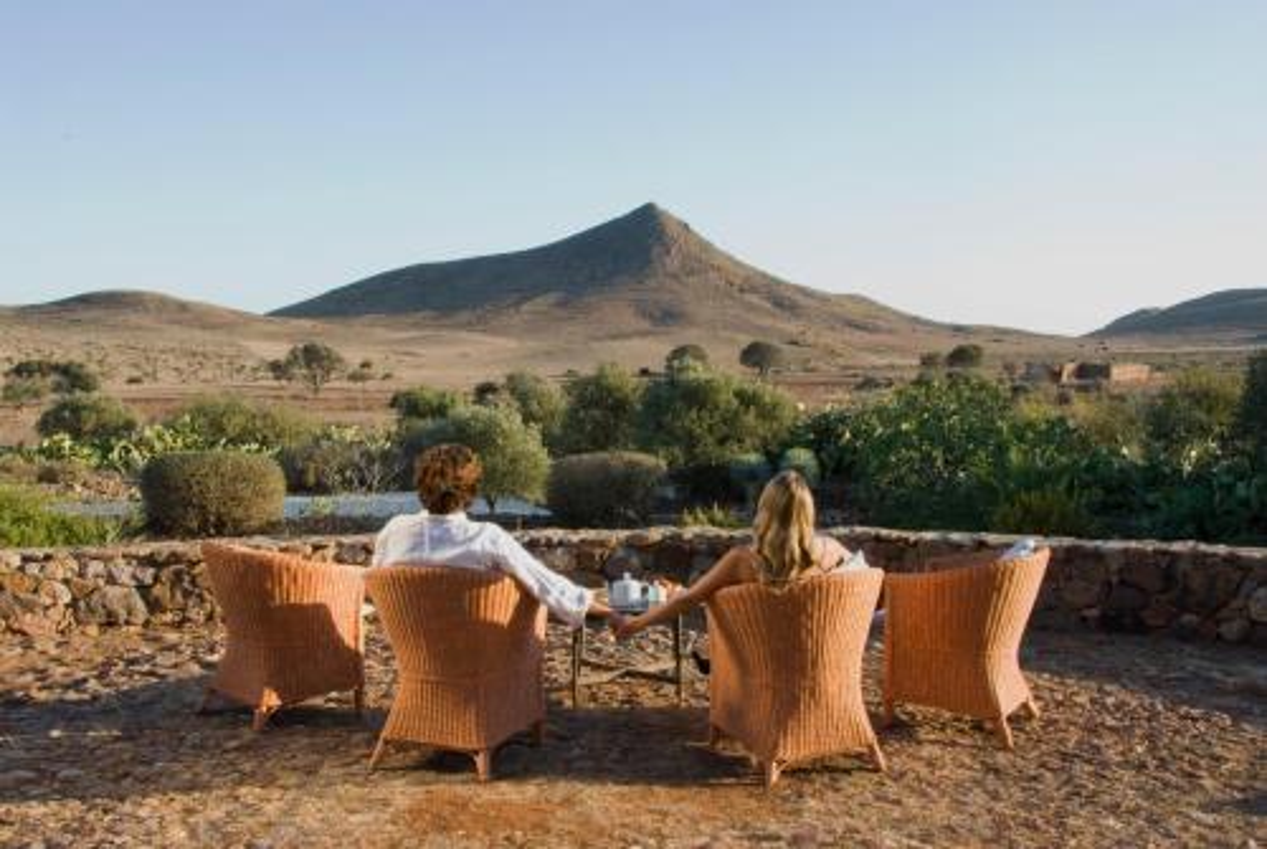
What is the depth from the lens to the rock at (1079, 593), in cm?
812.5
